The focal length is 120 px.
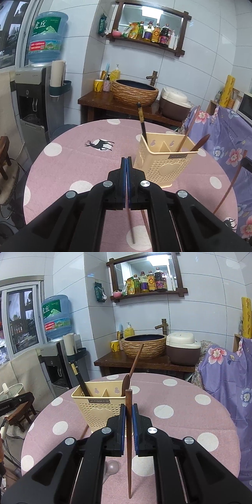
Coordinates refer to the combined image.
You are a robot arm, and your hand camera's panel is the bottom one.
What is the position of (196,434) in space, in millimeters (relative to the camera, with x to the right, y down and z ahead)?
(204, 166, 277)

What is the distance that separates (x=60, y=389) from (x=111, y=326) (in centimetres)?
81.7

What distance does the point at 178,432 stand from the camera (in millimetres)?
300

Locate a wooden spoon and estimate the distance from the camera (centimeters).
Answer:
(126, 384), 24.9 centimeters

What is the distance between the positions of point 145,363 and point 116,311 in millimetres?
749

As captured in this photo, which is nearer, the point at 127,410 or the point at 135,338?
the point at 127,410

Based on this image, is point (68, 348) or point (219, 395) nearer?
point (219, 395)

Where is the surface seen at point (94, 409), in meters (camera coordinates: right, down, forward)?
(-0.077, 0.076, 0.275)

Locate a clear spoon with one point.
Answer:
(111, 466)

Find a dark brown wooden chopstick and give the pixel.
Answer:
[129, 436]

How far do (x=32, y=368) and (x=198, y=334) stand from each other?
5.293 ft

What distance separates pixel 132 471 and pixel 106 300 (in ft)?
4.272

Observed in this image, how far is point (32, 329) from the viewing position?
850mm

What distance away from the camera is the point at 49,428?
1.184 ft

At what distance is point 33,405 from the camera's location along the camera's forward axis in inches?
34.77

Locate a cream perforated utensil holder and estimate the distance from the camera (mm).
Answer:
[101, 405], 265 mm

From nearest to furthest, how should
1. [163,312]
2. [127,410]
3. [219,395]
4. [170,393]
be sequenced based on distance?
[127,410] < [170,393] < [219,395] < [163,312]

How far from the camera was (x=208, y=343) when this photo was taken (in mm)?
794

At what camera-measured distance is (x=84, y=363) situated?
111.0 cm

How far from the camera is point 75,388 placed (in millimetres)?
619

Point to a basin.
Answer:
(145, 347)

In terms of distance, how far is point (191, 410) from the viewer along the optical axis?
1.199 feet
